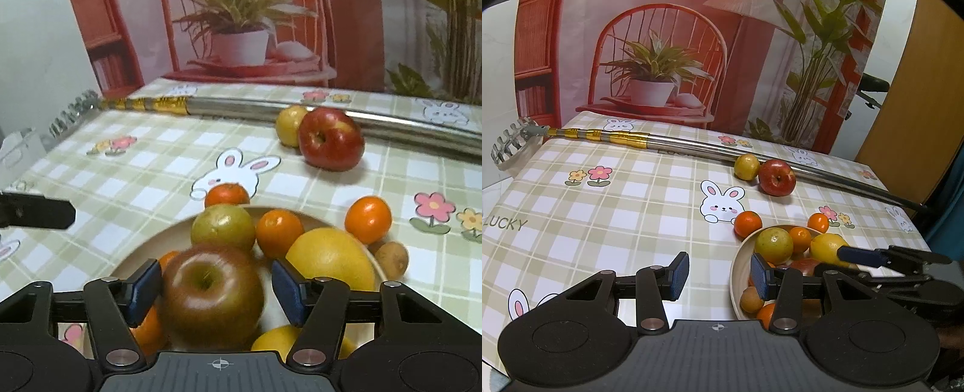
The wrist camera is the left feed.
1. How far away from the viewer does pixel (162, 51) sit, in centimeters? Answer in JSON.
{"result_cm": 80.8}
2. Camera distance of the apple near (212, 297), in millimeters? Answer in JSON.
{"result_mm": 126}
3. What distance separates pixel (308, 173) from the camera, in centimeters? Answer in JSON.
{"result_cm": 33.6}
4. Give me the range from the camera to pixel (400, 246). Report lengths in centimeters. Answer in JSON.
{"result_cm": 20.8}
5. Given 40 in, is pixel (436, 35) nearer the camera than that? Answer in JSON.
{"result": true}
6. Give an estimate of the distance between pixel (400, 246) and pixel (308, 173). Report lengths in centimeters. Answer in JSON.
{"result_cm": 14.8}
